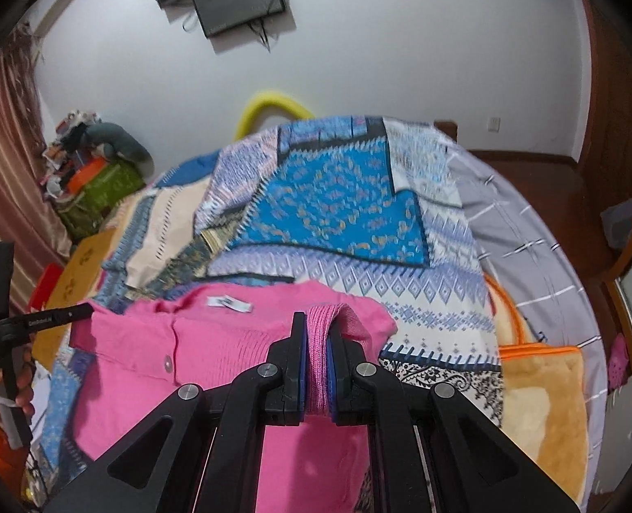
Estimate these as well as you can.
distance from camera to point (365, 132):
427 mm
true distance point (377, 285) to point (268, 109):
1201 mm
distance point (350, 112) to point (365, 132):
864 mm
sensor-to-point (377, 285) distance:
251 mm
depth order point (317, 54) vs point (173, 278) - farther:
point (317, 54)
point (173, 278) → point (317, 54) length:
1153 mm
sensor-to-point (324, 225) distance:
312 mm
